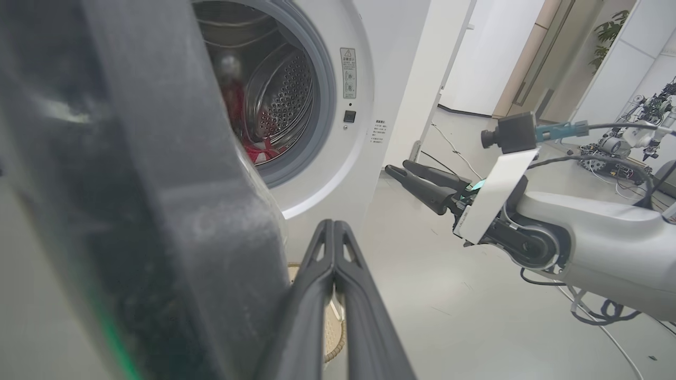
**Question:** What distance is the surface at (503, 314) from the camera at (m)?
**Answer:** 0.735

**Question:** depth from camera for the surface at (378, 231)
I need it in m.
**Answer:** 0.944

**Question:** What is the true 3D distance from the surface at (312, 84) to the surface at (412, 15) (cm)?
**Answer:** 18.6

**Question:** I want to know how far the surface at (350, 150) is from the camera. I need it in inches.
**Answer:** 20.0

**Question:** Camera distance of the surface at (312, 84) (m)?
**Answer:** 0.434

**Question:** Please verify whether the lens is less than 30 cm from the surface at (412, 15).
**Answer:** no

